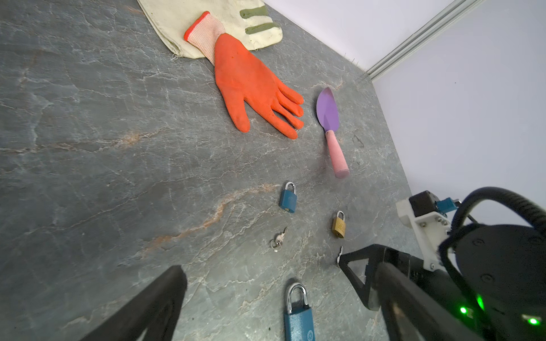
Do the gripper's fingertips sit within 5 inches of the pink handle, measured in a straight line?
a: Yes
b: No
b

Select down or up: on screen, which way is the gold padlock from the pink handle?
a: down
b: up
a

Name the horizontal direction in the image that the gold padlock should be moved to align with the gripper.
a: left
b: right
a

